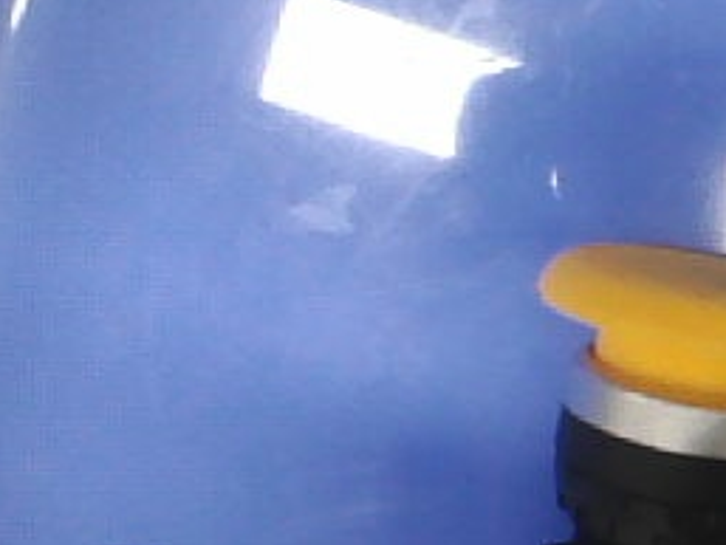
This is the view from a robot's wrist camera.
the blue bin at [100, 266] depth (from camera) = 188 millimeters.
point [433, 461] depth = 182 millimeters.
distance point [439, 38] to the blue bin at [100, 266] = 53 millimeters.
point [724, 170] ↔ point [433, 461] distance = 53 millimeters.
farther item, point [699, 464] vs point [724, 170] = Point [724, 170].
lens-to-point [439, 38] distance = 178 millimeters.
